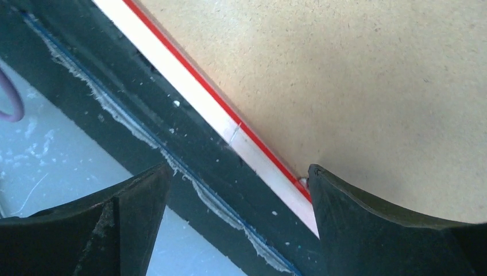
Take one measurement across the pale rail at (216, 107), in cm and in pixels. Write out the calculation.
Real size ≈ 1.9 cm
Endpoints: (204, 119), (224, 100)
Size in the image = √((224 - 204)² + (119 - 100)²) = 28 px
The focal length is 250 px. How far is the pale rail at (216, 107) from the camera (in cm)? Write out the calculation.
Depth = focal length × real size / size in the image = 250 × 1.9 / 28 = 17.0 cm
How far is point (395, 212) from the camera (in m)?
0.08
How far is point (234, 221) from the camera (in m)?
0.22
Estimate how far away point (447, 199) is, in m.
0.15
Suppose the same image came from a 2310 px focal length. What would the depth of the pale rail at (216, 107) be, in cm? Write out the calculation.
Depth = focal length × real size / size in the image = 2310 × 1.9 / 28 = 156.8 cm
